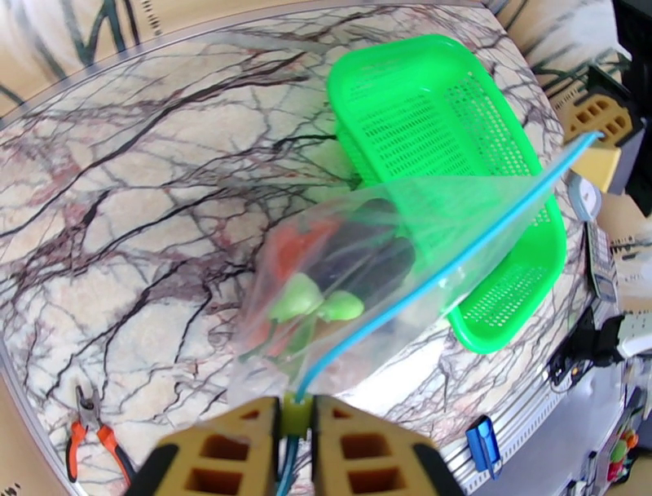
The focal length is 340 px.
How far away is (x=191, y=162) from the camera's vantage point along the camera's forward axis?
388 mm

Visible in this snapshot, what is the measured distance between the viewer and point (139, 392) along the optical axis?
33.3 centimetres

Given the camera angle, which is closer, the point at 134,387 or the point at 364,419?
the point at 364,419

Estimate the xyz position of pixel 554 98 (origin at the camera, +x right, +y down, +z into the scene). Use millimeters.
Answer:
(608, -347, 583)

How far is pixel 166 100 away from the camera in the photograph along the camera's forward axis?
1.284 ft

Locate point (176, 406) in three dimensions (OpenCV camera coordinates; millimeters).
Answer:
(-144, 186, 337)

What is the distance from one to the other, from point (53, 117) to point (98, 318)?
0.951 feet

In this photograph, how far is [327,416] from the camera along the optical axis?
0.076 m

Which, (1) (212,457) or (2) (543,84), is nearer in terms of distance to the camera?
(1) (212,457)

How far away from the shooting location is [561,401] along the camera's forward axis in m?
0.470

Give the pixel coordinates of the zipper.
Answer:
[455, 259]

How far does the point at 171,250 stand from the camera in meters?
0.369

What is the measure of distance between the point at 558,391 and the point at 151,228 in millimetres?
761

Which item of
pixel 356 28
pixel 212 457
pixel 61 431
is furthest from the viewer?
pixel 356 28

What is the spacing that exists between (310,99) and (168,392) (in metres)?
0.404

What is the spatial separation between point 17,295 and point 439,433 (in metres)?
0.611

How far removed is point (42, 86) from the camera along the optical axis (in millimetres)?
347

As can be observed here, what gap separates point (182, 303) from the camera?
36.1cm
